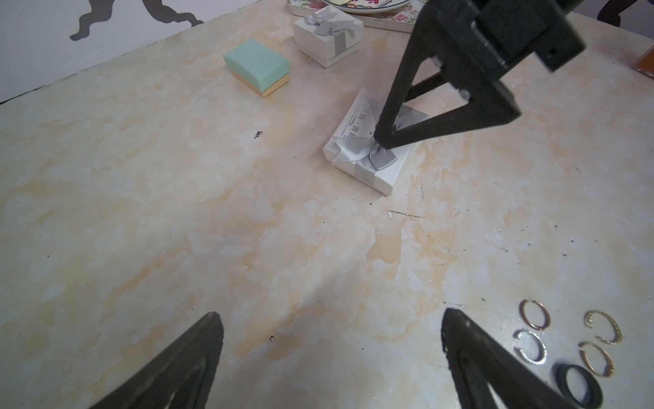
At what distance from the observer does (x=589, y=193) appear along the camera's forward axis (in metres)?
0.23

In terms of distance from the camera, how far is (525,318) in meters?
0.18

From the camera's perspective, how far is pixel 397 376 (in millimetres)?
165

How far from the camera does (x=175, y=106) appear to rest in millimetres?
310

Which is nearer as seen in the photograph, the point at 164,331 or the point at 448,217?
the point at 164,331

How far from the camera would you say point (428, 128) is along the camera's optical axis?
0.462 ft

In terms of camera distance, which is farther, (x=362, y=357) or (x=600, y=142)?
(x=600, y=142)

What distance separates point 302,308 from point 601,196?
31.2cm

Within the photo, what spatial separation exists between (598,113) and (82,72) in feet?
2.40

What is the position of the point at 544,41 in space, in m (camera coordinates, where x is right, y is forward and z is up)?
(0.098, 0.104, 0.066)

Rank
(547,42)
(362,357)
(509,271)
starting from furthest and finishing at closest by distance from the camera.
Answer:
1. (509,271)
2. (362,357)
3. (547,42)

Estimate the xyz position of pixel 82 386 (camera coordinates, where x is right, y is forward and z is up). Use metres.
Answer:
(-0.180, 0.166, -0.130)

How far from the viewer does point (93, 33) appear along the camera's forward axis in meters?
0.36

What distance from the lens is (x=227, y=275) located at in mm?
201

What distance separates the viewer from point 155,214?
23.2cm

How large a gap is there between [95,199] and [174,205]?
0.288ft

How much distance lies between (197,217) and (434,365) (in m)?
0.24

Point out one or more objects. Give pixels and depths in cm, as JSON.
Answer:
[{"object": "bow-tied white box", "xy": [368, 167], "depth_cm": 20.6}]
